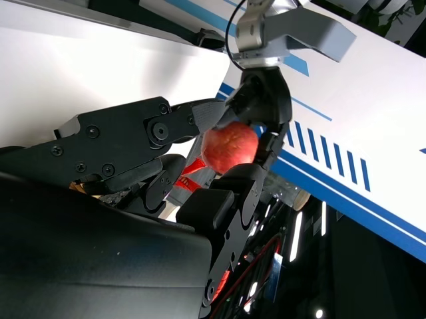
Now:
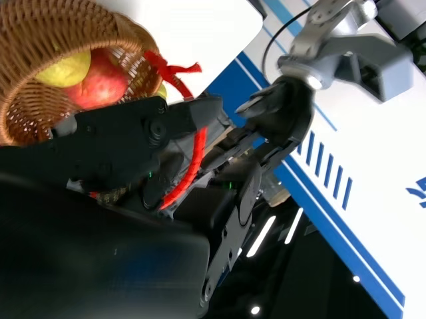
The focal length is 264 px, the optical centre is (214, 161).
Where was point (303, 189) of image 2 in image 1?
[320, 184]
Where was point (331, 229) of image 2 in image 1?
[363, 213]
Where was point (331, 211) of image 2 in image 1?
[356, 196]
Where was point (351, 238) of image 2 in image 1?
[387, 215]
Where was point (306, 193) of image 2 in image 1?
[325, 187]
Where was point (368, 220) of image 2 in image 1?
[396, 192]
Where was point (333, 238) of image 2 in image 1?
[368, 220]
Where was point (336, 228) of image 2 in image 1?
[368, 211]
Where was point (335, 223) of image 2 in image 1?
[364, 206]
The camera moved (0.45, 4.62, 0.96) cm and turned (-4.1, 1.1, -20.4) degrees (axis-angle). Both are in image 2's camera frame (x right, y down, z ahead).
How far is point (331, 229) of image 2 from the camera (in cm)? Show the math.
Match in image 1: (363, 213)
Lens distortion: small
Corrected for the turn = (363, 213) rotated by (4.1, -1.1, 20.4) degrees = (331, 240)
Shift in y = 240 - 229 = 11 px
Pixels from centre = 240 - 161 = 79 px
Depth = (focal length × move down - pixels from centre × move ahead) / shift = (264 × 4.62 - 79 × 0.96) / 11 = (1219.68 - 75.84) / 11 = 1143.84 / 11 = 104.0 cm
